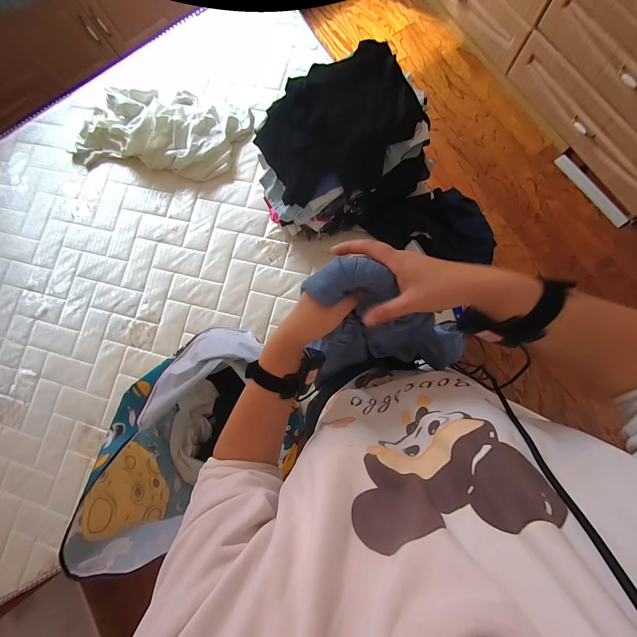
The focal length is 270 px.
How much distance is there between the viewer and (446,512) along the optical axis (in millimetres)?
218

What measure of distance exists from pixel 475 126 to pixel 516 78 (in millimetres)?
254

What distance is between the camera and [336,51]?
158.7 cm

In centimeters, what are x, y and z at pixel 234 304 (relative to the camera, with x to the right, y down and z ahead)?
(-31.2, -5.0, 101.5)

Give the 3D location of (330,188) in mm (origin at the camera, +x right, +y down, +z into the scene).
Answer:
(31, -345, 725)

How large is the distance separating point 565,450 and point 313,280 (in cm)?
29.2

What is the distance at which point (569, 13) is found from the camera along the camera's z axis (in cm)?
111.2

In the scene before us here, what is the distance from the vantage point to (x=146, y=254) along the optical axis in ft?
3.507

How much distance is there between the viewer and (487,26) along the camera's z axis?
1.373m

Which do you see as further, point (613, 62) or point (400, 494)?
point (613, 62)

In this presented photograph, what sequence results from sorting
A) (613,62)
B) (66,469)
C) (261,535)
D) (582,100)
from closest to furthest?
(261,535)
(66,469)
(613,62)
(582,100)

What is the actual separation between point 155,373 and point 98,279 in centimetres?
62.2

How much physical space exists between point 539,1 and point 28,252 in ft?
7.730

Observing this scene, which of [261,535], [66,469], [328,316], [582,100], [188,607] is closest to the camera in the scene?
[188,607]

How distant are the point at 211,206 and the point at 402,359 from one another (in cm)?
96.3

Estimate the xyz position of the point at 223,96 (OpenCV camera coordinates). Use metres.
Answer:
(-0.373, -0.869, 1.071)

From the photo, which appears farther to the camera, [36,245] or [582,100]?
[582,100]

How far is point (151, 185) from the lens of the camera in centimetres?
108.3

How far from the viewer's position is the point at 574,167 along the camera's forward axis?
4.637 ft

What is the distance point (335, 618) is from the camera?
0.160 meters

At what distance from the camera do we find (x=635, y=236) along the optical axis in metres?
1.357

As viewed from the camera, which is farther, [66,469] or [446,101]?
[446,101]

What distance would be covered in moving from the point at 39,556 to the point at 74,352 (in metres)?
0.692
